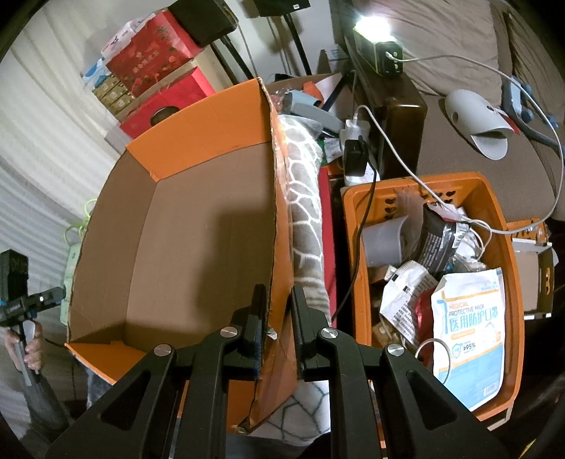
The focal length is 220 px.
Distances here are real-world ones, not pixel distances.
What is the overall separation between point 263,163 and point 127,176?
0.215 m

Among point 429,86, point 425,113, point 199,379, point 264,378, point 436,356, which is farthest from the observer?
point 429,86

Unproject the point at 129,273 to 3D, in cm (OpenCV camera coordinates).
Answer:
(-21.2, 5.6, 25.5)

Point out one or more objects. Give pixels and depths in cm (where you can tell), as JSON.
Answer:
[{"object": "grey cup", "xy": [383, 244], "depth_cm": 24.8}, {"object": "white medical mask pouch", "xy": [470, 335]}, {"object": "large orange cardboard box", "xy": [198, 226], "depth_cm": 25.4}, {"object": "black packet", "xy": [441, 244], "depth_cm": 19.5}]

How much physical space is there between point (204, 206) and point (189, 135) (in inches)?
4.16

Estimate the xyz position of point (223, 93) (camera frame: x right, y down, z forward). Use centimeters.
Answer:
(-6.4, -16.6, 21.1)

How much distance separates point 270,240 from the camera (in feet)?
0.694

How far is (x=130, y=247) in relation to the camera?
266mm

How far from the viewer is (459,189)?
23.9cm

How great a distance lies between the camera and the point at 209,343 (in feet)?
0.235

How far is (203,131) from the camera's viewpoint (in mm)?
257

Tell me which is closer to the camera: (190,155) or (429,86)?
(190,155)

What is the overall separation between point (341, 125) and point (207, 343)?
554mm

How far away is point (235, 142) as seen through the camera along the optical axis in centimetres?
27.9

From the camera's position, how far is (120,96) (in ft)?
1.698

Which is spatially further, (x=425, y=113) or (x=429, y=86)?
(x=429, y=86)

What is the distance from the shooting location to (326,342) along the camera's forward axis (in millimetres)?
74

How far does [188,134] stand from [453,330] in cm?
40.3
